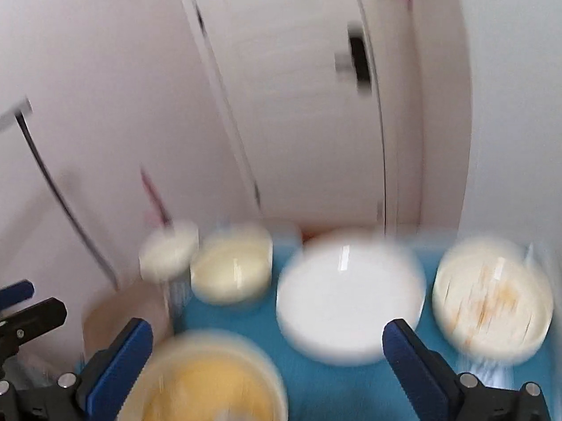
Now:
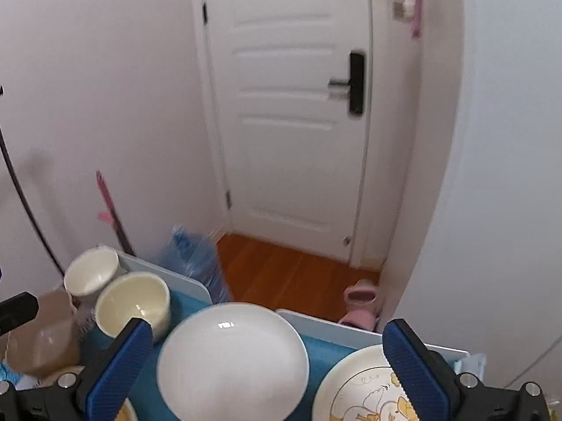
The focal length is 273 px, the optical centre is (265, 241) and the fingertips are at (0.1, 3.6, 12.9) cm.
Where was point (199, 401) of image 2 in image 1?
[325, 337]
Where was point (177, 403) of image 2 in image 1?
[305, 342]
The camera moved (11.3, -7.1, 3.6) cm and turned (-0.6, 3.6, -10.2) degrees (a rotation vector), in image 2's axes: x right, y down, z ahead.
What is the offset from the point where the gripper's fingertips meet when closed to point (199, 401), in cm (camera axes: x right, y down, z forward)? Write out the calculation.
Match in image 1: (325, 337)
Lens distortion: too large to triangulate
Estimated depth ~ 27.5 cm
Right of the camera ~ -7.7 cm
Down from the camera ~ 18.8 cm
Offset = (right, down, depth) - fingertips = (-7.7, 18.8, 27.5) - (0.1, 3.6, 12.9) = (-7.8, 15.2, 14.6) cm
Between the fingers? no
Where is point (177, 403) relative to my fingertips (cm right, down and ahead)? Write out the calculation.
Match in image 1: (305, 342)
Lens distortion: too large to triangulate
Estimated depth ~ 26.8 cm
Right of the camera ~ -10.3 cm
Down from the camera ~ 19.0 cm
Offset = (right, down, depth) - fingertips = (-10.3, 19.0, 26.8) - (0.1, 3.6, 12.9) = (-10.4, 15.4, 13.9) cm
Between the fingers? no
